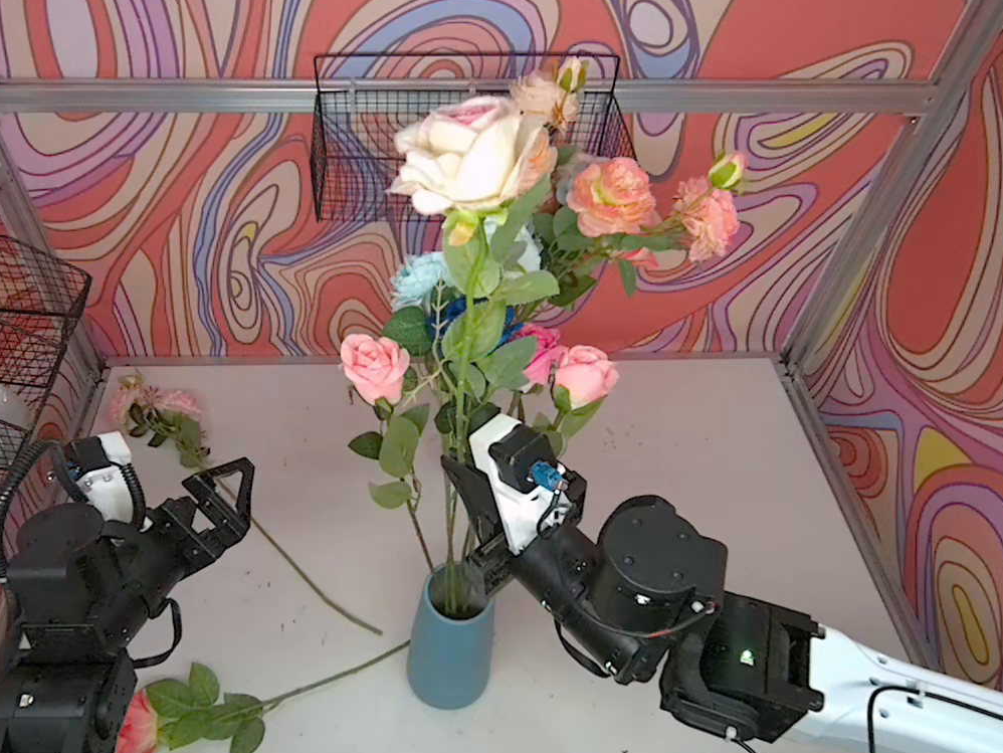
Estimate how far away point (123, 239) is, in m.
1.098
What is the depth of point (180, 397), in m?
1.113
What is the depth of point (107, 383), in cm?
121.4
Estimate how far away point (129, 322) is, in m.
1.211
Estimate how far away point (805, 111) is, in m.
0.986
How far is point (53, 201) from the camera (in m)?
1.043
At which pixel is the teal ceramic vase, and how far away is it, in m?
(448, 667), 0.891 m
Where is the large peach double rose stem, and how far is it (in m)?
(613, 210), 0.667 m
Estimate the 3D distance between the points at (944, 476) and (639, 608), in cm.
75.3
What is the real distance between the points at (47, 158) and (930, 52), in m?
1.145
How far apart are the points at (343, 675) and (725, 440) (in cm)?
67.6
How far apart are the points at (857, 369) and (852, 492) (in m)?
0.188
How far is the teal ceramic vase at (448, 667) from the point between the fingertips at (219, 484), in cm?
37.7
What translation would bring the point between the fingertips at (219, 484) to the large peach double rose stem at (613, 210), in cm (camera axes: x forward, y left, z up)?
-3.6, -36.6, 25.0
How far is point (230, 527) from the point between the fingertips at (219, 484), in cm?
10.5
